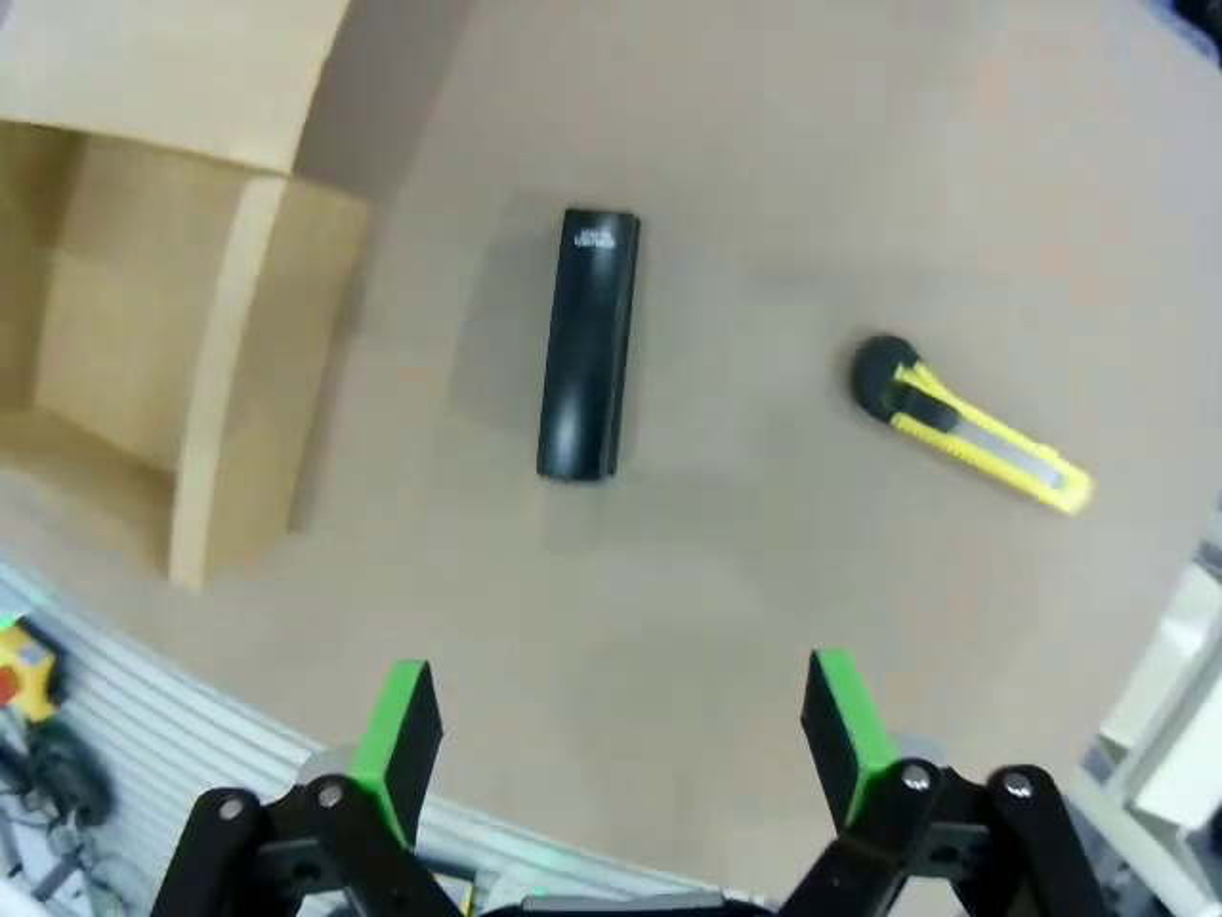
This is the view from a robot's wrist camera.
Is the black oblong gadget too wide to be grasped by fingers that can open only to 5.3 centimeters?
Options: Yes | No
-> No
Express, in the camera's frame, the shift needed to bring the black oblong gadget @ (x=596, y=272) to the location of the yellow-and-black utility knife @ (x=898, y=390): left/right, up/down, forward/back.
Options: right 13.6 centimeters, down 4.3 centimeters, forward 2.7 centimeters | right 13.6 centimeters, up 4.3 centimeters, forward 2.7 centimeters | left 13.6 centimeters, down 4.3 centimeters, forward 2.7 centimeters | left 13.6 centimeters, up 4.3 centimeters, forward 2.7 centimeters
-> right 13.6 centimeters, down 4.3 centimeters, forward 2.7 centimeters
